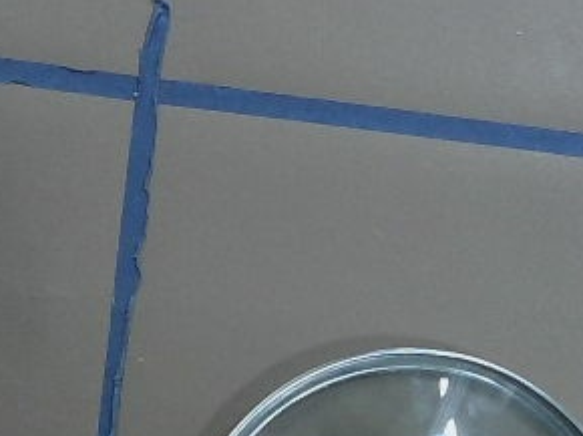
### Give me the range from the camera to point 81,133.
Close to 35.2 centimeters.

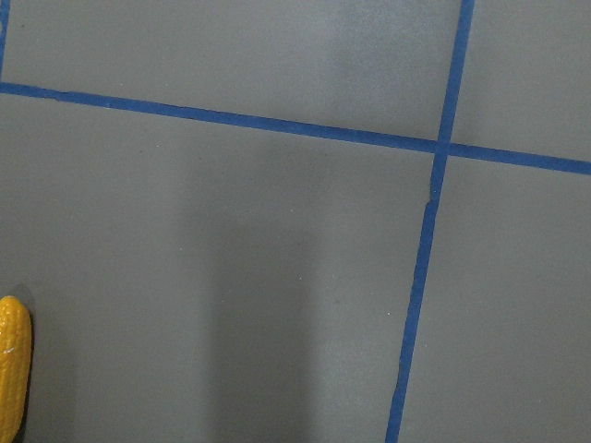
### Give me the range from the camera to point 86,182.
Close to 37.7 centimeters.

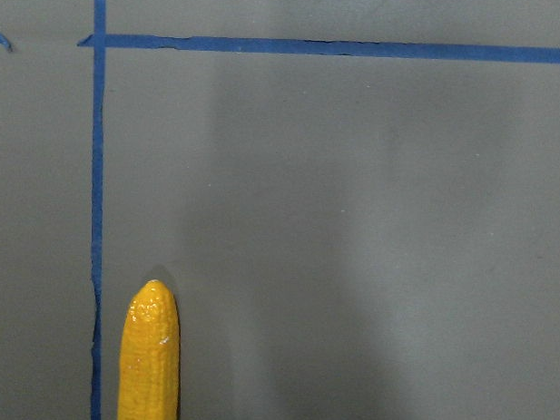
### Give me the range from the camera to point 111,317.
Close to 35.7 centimeters.

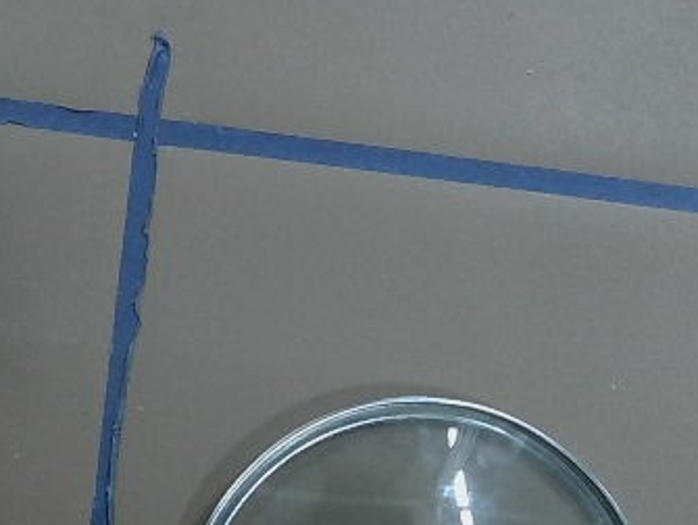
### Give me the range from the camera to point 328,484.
Close to 33.8 centimeters.

